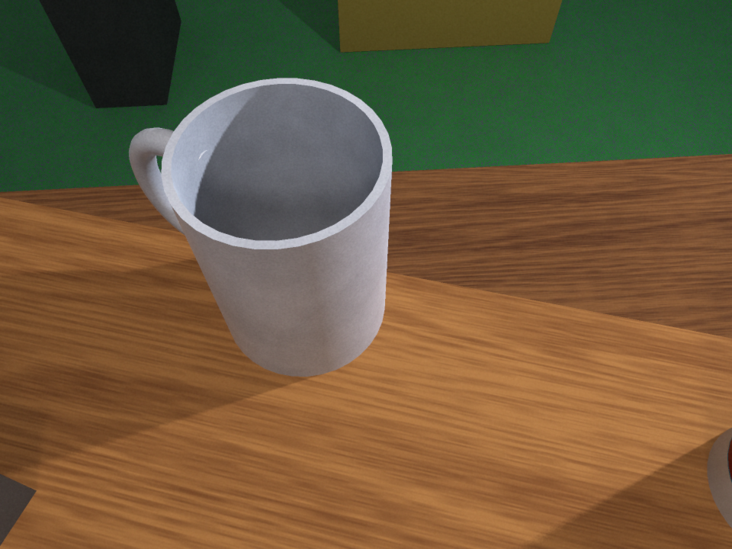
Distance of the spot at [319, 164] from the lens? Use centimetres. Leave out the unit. 23.0
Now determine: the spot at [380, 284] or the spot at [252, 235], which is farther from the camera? spot at [252, 235]
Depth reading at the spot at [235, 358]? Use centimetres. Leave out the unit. 24.7
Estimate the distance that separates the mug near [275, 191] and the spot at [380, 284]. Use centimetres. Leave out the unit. 6.3
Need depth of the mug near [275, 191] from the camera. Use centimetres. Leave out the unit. 24.3
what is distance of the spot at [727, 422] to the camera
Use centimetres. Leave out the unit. 23.2
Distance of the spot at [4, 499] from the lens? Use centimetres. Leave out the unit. 20.3
